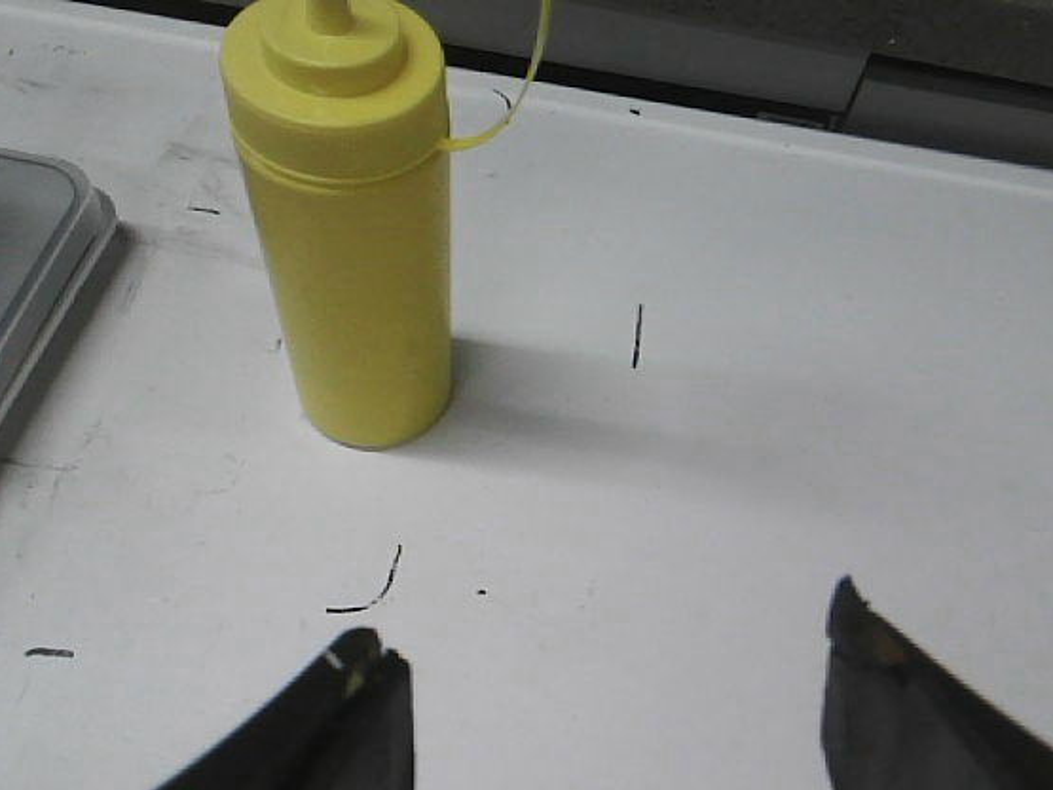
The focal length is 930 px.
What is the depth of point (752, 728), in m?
0.341
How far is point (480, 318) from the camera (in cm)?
42.7
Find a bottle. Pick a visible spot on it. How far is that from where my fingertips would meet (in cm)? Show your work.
Where the fingertips would meet: at (617, 690), depth ~ 11.7 cm
Bottle: at (336, 94), depth ~ 24.8 cm
Forward = object depth - fingertip depth = 24.8 - 11.7 = 13.1 cm
Right of the fingertips ~ -7.1 cm
Down from the fingertips ~ -12.1 cm
Total distance = sqrt(forward**2 + right**2 + down**2) = sqrt(13.1**2 + (-7.1)**2 + (-12.1)**2) = 19.2 cm
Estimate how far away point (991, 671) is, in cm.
36.6
